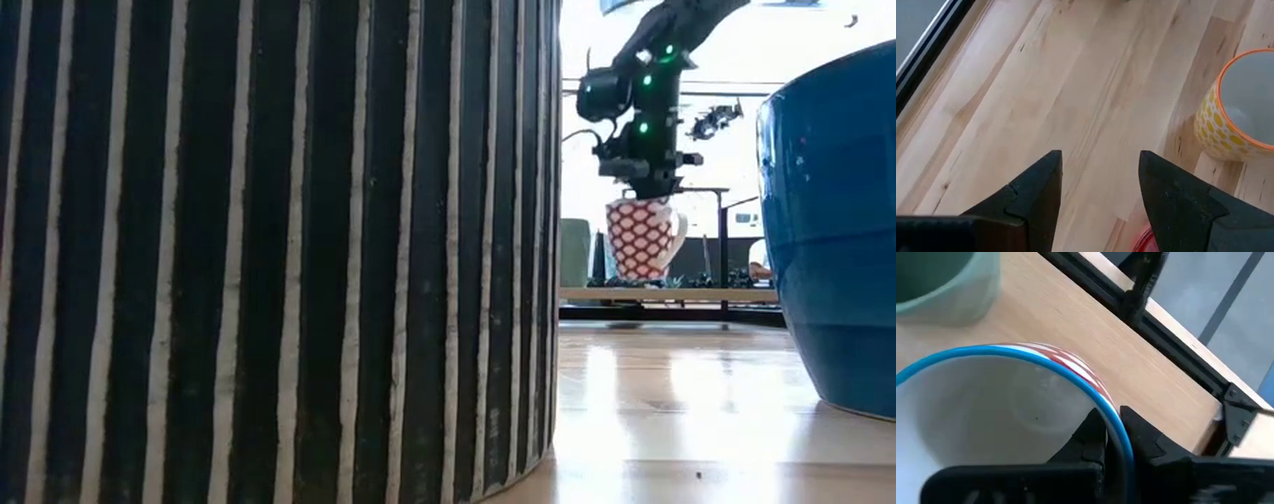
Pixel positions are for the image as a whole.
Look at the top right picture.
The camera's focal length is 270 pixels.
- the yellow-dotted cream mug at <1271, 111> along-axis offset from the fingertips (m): 0.154
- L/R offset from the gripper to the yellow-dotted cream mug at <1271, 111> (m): right by 0.176
